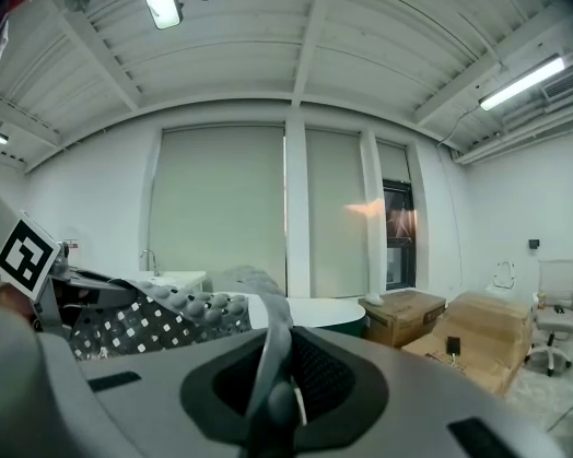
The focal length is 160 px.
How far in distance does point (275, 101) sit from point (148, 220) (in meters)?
2.049

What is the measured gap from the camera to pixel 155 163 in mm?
1682

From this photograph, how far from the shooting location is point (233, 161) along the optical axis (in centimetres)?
182.4

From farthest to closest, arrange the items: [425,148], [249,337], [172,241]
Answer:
[425,148], [172,241], [249,337]

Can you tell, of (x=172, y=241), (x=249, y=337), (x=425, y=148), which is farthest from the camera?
(x=425, y=148)

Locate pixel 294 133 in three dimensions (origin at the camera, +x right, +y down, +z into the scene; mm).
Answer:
(94, -1107, 1807)

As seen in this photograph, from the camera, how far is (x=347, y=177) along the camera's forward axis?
1982 mm

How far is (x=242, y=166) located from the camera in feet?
6.004

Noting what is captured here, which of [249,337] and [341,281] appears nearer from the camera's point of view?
[249,337]

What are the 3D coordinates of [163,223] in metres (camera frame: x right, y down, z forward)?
(-1.393, -0.086, 1.636)

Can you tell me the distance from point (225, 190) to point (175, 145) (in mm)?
940

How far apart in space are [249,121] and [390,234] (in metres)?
2.398

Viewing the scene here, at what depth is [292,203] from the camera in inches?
66.81

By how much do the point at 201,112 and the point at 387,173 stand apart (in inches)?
100.17

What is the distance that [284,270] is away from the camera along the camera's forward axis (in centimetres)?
176.0

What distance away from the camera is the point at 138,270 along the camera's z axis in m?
1.380

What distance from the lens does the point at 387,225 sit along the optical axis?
6.987 ft

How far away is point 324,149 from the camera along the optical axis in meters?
1.986

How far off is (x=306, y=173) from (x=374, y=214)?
0.933m

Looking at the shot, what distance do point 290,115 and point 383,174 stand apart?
146.1 cm

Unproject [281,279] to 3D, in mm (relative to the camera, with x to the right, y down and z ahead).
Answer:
(-54, 546, 1744)

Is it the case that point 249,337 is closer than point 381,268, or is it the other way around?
point 249,337

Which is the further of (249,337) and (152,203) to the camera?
(152,203)
